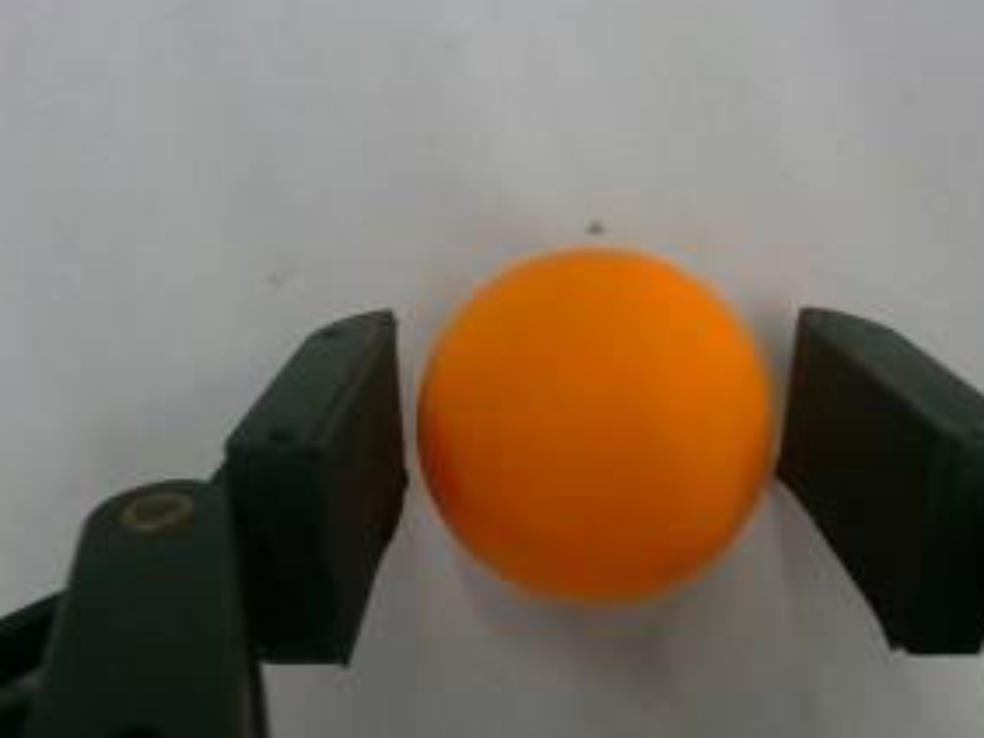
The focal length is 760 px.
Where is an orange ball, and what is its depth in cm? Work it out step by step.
Location: (597, 424)
Endpoints: (418, 426), (772, 426)
Span in the image = 772 − 418 = 354 px
True span ≈ 3.8 cm
Depth = focal length × true span ÷ span in the image = 760 × 3.8 ÷ 354 = 8.2 cm
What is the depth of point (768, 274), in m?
0.109
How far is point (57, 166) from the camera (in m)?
0.113
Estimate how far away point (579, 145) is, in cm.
11.0
